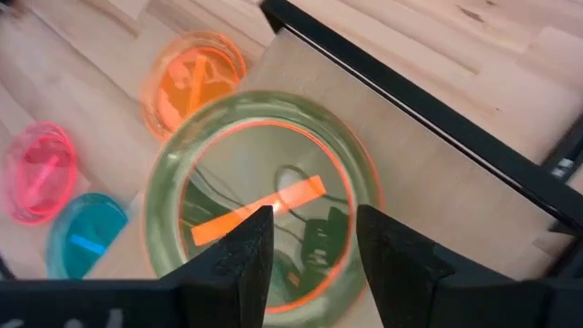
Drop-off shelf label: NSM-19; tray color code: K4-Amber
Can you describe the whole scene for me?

A black gripper reaches in from the bottom of the view toward a large, clear round dish with an orange strip across it. Smaller orange, pink and blue round dishes sit to the left. The surface beneath is light wood, with a greyish-beige panel and a black bar running diagonally across the right side.

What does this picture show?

A dark two-fingered gripper is positioned over a large round clear dish with an orange ring and an orange strip, with smaller colorful dishes nearby.

Check which of the spot at (422, 47) and the spot at (435, 211) is farther from the camera.

spot at (422, 47)

distance from the spot located at (265, 190) to the spot at (342, 148) (mm)?

57

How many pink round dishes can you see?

Just one.

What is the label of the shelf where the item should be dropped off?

NSM-19

